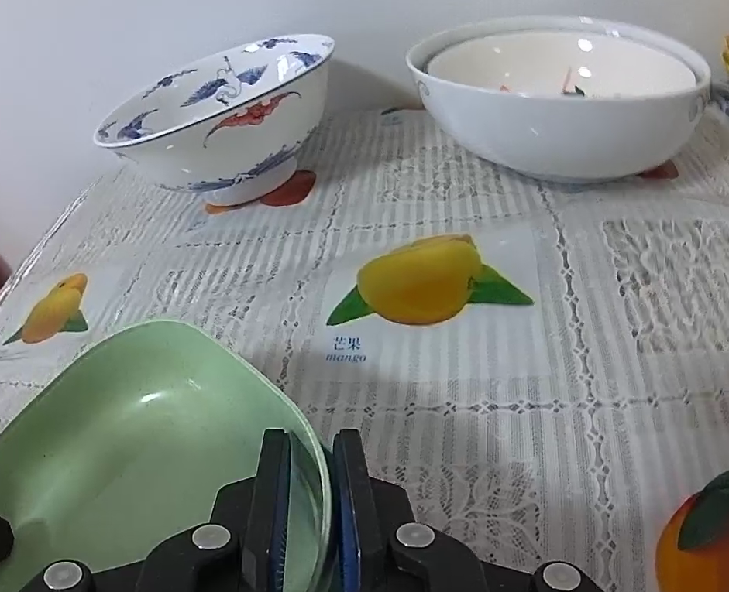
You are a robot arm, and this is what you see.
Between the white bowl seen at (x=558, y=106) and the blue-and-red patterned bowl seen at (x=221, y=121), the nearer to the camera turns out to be the white bowl.
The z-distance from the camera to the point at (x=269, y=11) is 348 millimetres.
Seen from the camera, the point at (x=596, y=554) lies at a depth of 118 millimetres.
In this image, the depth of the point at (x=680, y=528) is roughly 115 millimetres.
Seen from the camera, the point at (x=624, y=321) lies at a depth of 180 millimetres.
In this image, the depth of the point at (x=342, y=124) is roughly 382 millimetres.
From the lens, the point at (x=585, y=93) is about 311 millimetres away.
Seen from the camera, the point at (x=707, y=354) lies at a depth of 158 millimetres.
